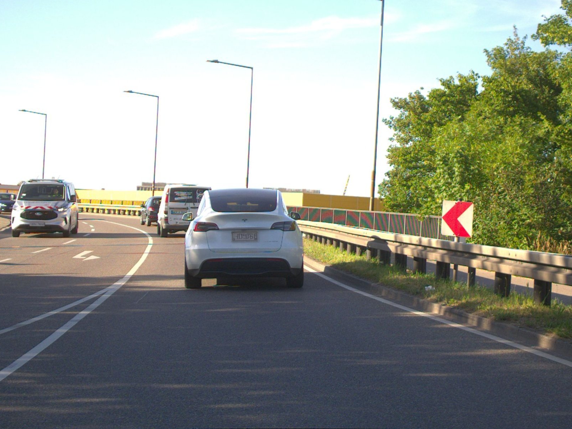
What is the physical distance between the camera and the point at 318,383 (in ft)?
32.8

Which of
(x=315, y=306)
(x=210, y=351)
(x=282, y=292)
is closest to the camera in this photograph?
(x=210, y=351)

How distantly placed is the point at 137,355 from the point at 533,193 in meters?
16.9

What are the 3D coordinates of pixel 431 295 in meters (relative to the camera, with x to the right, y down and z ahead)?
(1.99, 1.11, 16.83)

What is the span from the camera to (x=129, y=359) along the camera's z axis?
37.9 ft

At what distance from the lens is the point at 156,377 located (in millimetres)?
10306

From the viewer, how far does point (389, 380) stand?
1038cm

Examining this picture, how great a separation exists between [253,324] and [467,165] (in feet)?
49.4

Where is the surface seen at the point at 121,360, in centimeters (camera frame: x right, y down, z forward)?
(-153, 134, 1136)

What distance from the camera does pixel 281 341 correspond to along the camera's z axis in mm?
12915

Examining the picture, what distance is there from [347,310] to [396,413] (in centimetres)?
761

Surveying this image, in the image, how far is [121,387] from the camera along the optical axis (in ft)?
32.1

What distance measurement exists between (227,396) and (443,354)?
3.27 m

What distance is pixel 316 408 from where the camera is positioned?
8899mm

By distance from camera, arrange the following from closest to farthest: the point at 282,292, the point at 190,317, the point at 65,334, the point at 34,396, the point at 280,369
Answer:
the point at 34,396 < the point at 280,369 < the point at 65,334 < the point at 190,317 < the point at 282,292

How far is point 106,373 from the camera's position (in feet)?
35.1

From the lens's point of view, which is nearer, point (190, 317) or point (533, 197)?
point (190, 317)

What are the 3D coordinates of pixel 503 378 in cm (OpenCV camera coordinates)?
(186, 139, 1046)

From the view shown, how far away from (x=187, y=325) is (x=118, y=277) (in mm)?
8433

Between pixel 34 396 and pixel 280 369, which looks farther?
pixel 280 369

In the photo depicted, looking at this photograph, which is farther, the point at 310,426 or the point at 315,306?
the point at 315,306

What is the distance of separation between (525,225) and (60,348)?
1671 cm

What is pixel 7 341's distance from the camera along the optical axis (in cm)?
1287
